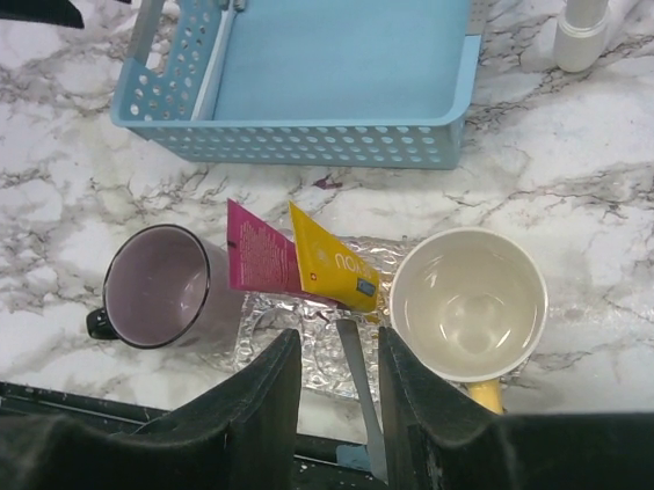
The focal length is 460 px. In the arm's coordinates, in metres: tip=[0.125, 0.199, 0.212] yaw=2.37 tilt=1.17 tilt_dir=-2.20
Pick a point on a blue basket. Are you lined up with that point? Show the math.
Blue basket: at (328, 81)
Going straight down, the gripper lands at: (438, 378)
Gap right in the image: about -0.082 m
Gap up in the image: about 0.271 m
Image right, in the arm's axes = (cos(yaw), sin(yaw)) = (cos(2.37), sin(2.37)) = (-0.717, 0.697)
Image up, in the arm's axes = (-sin(yaw), cos(yaw)) = (-0.697, -0.717)
Move = gap right * image right + gap up * image up = -0.082 * (-0.717, 0.697) + 0.271 * (-0.697, -0.717) = (-0.130, -0.251) m
Target = tip + move = (0.125, 0.199) + (-0.130, -0.251) = (-0.005, -0.052) m
Length of the move = sqrt((-0.130)^2 + (-0.251)^2) = 0.283 m
Lined up (within 0.02 m)? 0.283 >= 0.02, so no
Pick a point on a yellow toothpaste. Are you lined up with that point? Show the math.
Yellow toothpaste: at (334, 272)
Going straight down, the gripper lands at: (438, 378)
Gap right in the image: about -0.031 m
Gap up in the image: about 0.048 m
Image right, in the arm's axes = (cos(yaw), sin(yaw)) = (cos(2.37), sin(2.37)) = (-0.717, 0.697)
Image up, in the arm's axes = (-sin(yaw), cos(yaw)) = (-0.697, -0.717)
Move = gap right * image right + gap up * image up = -0.031 * (-0.717, 0.697) + 0.048 * (-0.697, -0.717) = (-0.011, -0.056) m
Target = tip + move = (0.125, 0.199) + (-0.011, -0.056) = (0.114, 0.143) m
Length of the move = sqrt((-0.011)^2 + (-0.056)^2) = 0.057 m
Lined up (within 0.02 m)? 0.057 >= 0.02, so no
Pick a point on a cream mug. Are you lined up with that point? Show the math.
Cream mug: at (467, 295)
Going straight down, the gripper lands at: (438, 378)
Gap right in the image: about 0.027 m
Gap up in the image: about 0.057 m
Image right, in the arm's axes = (cos(yaw), sin(yaw)) = (cos(2.37), sin(2.37)) = (-0.717, 0.697)
Image up, in the arm's axes = (-sin(yaw), cos(yaw)) = (-0.697, -0.717)
Move = gap right * image right + gap up * image up = 0.027 * (-0.717, 0.697) + 0.057 * (-0.697, -0.717) = (-0.059, -0.022) m
Target = tip + move = (0.125, 0.199) + (-0.059, -0.022) = (0.066, 0.177) m
Length of the move = sqrt((-0.059)^2 + (-0.022)^2) = 0.063 m
Lined up (within 0.02 m)? 0.063 >= 0.02, so no
